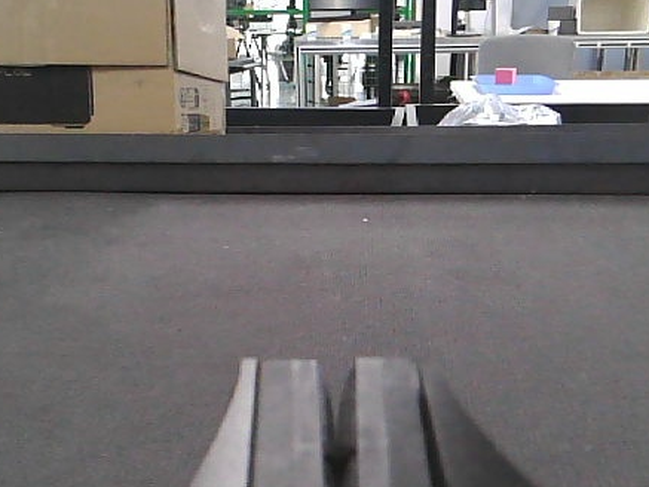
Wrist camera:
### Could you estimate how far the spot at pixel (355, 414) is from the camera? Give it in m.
0.100 metres

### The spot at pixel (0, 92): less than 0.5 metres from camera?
no

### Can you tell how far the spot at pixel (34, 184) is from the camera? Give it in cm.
96.3 centimetres

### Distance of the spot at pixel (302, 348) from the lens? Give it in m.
0.529 metres

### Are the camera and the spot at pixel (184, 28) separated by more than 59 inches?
no

